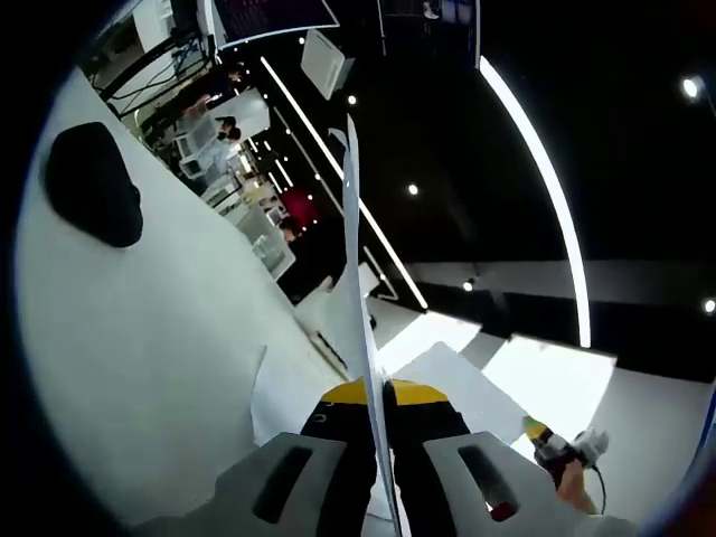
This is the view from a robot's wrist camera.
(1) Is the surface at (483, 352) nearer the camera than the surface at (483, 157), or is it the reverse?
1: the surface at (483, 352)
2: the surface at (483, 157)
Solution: 2
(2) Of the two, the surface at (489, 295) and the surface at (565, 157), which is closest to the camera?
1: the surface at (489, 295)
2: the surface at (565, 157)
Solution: 2
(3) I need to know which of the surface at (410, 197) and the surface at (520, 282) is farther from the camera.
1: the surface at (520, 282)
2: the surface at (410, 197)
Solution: 2
